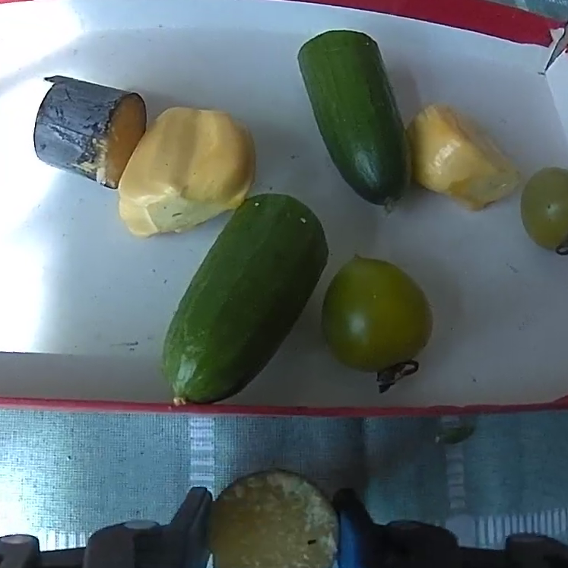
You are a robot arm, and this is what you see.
1. How much is the width of the cucumber seen at <261, 269>? (in cm)
3.1 cm.
2. From this vantage point, how far off is the cut stub seen at <87, 125>? (in cm)
16.8 cm.
